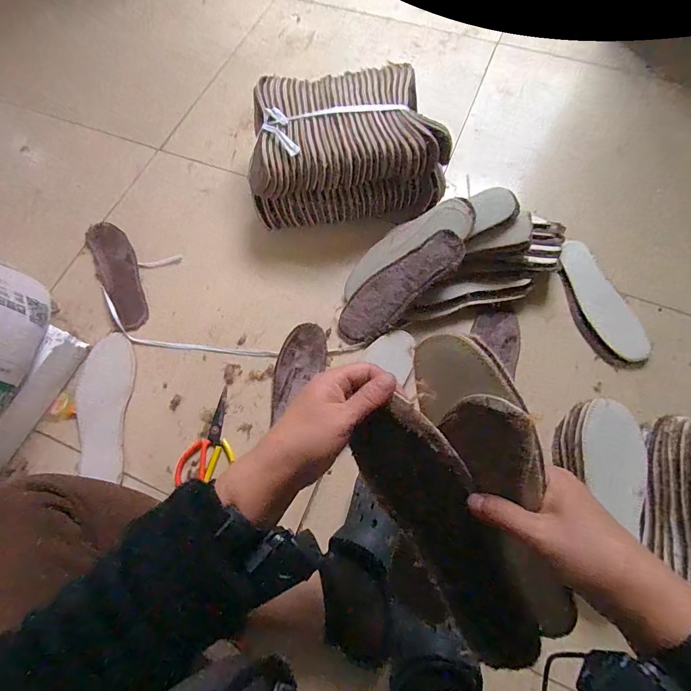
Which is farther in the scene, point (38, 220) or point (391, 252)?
point (38, 220)

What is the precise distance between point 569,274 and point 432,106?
19.84 inches

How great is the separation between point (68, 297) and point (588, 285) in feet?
3.131

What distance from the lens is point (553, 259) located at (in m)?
0.664

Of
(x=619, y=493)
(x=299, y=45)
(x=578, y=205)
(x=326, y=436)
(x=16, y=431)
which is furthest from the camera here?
(x=299, y=45)

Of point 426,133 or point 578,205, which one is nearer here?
point 426,133

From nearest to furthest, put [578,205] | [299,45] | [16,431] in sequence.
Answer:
[16,431]
[578,205]
[299,45]

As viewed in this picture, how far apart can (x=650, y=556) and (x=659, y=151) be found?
0.917 m

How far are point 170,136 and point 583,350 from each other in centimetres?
97.3

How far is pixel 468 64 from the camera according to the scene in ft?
3.075

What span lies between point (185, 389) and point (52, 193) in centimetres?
58.5

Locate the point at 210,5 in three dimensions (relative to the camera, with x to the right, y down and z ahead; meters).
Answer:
(-0.371, -0.932, 1.069)

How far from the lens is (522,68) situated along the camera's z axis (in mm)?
913

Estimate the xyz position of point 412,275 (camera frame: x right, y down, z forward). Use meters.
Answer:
(0.108, -0.113, 0.627)

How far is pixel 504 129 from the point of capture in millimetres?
860

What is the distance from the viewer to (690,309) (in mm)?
667

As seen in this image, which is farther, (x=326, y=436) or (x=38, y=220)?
(x=38, y=220)

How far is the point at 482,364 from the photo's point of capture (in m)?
0.288

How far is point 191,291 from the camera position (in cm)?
73.3

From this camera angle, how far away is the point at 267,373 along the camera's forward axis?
663mm

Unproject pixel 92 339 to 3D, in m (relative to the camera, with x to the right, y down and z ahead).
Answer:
(-0.461, -0.012, 0.710)

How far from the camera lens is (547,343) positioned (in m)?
0.667

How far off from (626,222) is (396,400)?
0.744 meters
